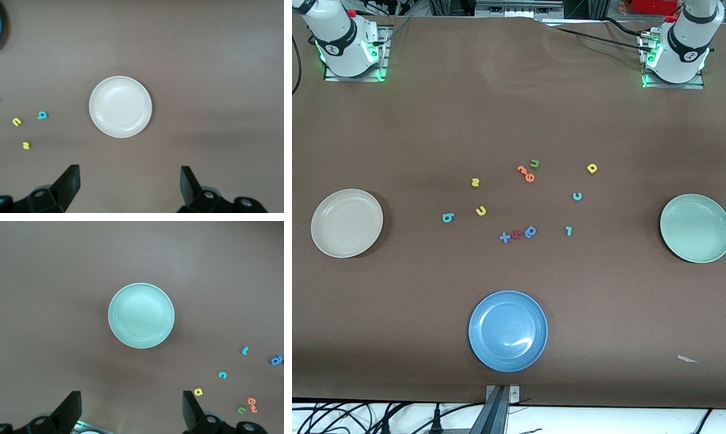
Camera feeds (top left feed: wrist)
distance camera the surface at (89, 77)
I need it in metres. 0.555
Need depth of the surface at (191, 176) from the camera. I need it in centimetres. 12.7
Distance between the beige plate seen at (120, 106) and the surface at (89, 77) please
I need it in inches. 5.4
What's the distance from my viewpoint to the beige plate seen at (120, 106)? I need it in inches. 22.1
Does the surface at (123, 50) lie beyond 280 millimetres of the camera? yes
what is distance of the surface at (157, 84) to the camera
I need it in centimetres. 55.0
